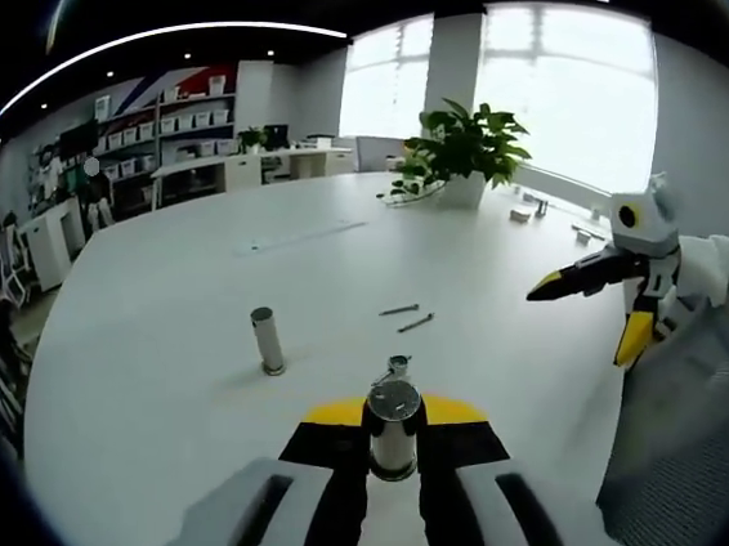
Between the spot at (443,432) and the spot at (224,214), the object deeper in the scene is the spot at (224,214).
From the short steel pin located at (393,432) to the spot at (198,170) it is 462.0 centimeters.
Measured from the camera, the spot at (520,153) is 66.8 centimeters away.
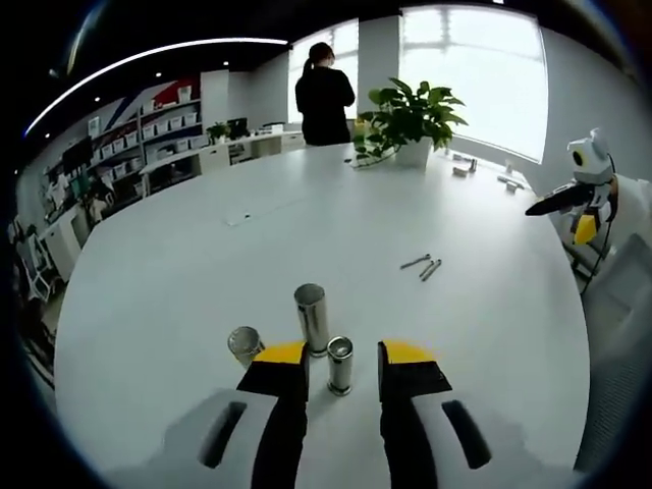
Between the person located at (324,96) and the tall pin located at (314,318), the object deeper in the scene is the person.
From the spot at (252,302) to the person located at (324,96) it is 157.4 centimeters.
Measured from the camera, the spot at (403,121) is 65.3 centimeters away.
